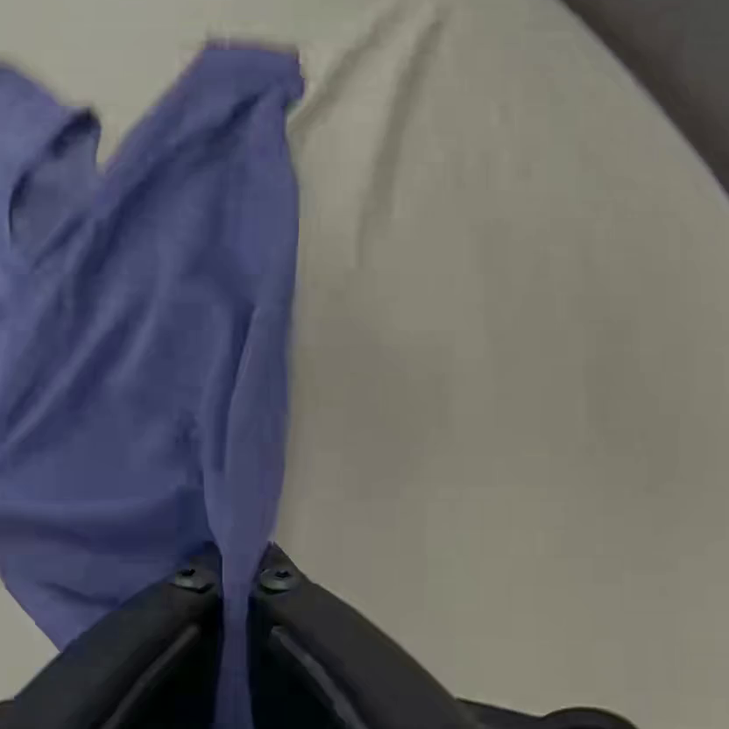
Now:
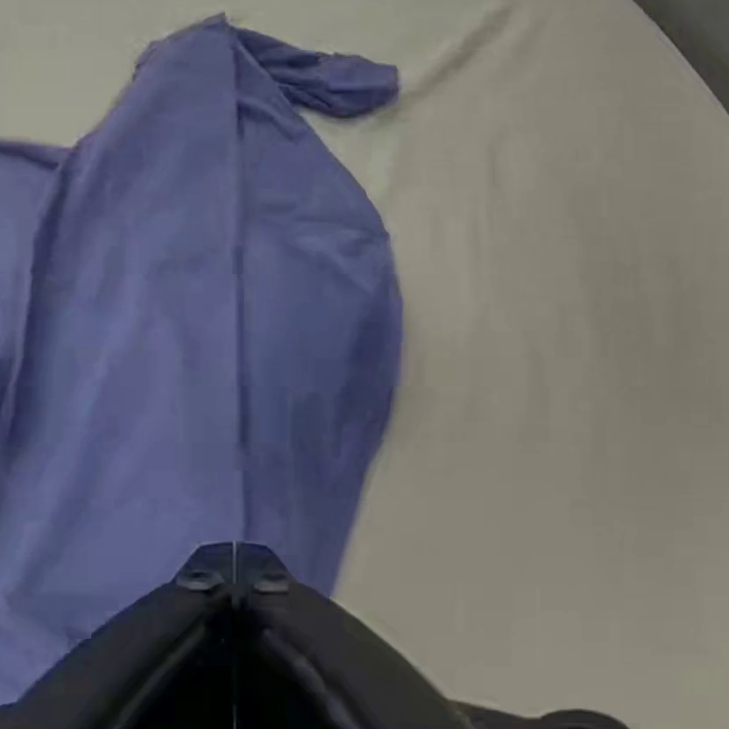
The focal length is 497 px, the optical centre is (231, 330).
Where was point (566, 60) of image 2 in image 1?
[495, 63]
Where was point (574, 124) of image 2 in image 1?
[500, 130]
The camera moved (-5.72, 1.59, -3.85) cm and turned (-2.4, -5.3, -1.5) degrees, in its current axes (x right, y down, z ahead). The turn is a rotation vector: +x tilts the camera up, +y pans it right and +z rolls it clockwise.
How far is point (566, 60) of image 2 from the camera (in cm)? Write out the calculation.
Same point in image 1: (495, 63)
Lens distortion: too large to triangulate
Depth ≈ 42.9 cm
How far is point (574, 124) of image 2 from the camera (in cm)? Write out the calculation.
Same point in image 1: (500, 130)
Lens distortion: too large to triangulate
Depth ≈ 36.6 cm
